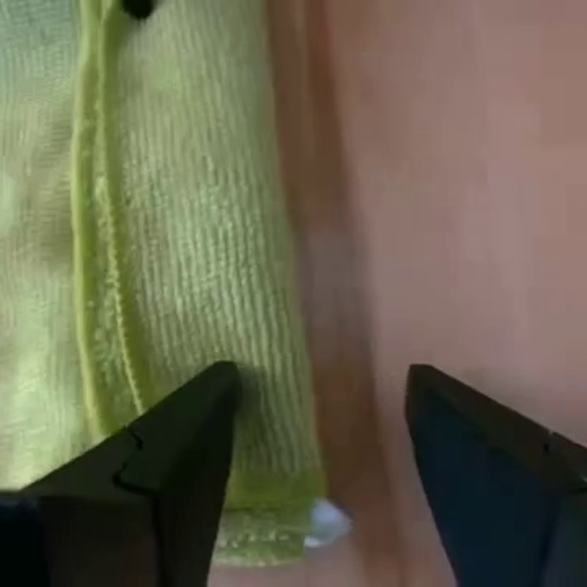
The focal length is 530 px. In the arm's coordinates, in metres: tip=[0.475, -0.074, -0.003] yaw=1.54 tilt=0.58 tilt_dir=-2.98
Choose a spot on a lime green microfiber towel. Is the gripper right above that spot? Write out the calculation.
Lime green microfiber towel: pixel (26, 258)
Going straight down, the gripper lands at: (333, 391)
Gap right in the image: about -0.065 m
Gap up in the image: about 0.027 m
Image right, in the arm's axes = (cos(yaw), sin(yaw)) = (cos(1.54), sin(1.54)) = (0.031, 1.000)
Image up, in the arm's axes = (-sin(yaw), cos(yaw)) = (-1.000, 0.031)
Move = gap right * image right + gap up * image up = -0.065 * (0.031, 1.000) + 0.027 * (-1.000, 0.031) = (-0.029, -0.064) m
Target = tip + move = (0.475, -0.074) + (-0.029, -0.064) = (0.446, -0.138) m
Distance to move = sqrt((-0.029)^2 + (-0.064)^2) = 0.070 m
Lined up (within 0.02 m)? 0.070 >= 0.02, so no
